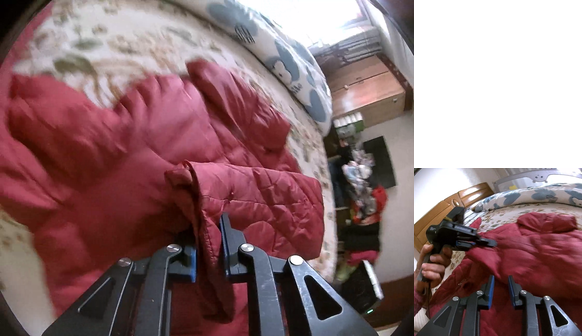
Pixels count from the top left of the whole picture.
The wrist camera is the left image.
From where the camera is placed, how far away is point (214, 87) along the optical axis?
0.190m

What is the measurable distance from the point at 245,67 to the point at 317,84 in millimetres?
594

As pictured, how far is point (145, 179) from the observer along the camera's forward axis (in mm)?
117

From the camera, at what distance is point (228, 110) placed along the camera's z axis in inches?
7.92

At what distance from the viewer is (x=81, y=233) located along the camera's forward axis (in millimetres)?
89

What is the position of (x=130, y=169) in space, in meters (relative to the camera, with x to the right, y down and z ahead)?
(-0.060, -0.005, 0.114)

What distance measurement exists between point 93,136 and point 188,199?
86 millimetres

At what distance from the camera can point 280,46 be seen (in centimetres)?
47.3

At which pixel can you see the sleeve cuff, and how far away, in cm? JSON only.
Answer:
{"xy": [205, 233], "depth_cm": 8.9}

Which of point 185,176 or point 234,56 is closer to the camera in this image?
point 185,176

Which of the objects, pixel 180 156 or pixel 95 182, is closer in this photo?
pixel 95 182

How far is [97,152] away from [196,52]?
30.0 centimetres

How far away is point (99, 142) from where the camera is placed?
9.9 cm

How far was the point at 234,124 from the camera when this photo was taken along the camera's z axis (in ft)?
0.679

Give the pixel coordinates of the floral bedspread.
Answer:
(124, 44)

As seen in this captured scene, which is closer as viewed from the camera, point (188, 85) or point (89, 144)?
point (89, 144)

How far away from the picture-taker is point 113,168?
10.9cm

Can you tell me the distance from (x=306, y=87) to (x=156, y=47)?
2.394 feet

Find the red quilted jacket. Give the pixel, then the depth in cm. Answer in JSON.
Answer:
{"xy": [108, 165], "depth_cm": 10.7}

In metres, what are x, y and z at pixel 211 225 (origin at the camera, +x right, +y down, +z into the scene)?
(0.002, 0.029, 0.092)
